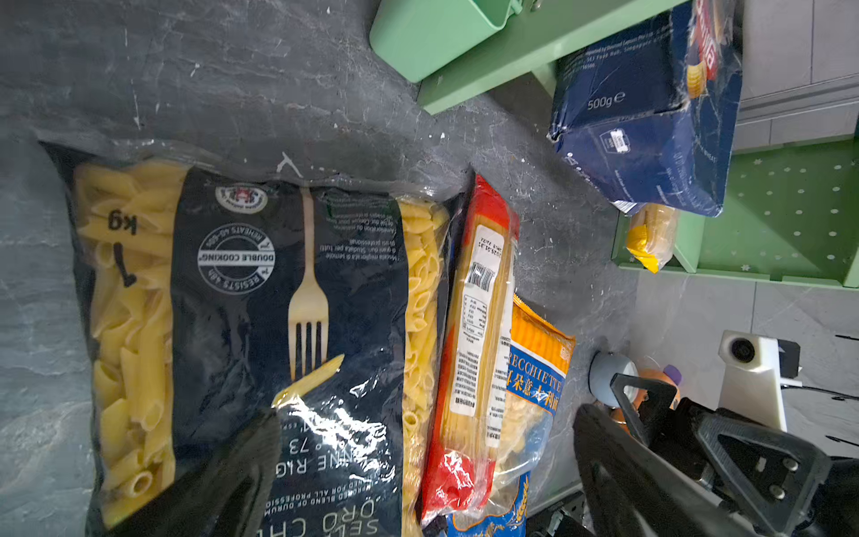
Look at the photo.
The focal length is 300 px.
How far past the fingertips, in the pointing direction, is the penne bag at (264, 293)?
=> about 0.06 m
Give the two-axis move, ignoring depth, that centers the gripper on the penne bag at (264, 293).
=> left: 0.08 m, up: 0.01 m
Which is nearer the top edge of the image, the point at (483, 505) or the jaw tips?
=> the jaw tips
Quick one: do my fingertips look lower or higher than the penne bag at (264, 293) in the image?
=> lower
